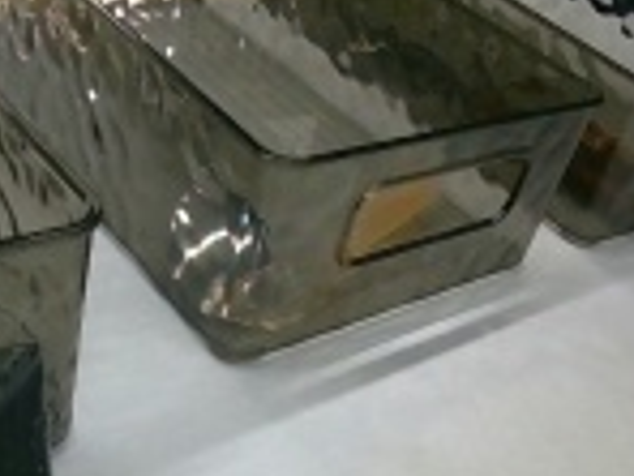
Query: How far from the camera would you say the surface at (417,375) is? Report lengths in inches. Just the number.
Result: 12.2
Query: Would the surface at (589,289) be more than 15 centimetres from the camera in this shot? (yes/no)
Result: yes
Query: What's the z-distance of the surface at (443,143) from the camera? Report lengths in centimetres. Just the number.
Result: 28.6
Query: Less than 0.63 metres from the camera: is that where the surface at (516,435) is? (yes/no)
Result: yes
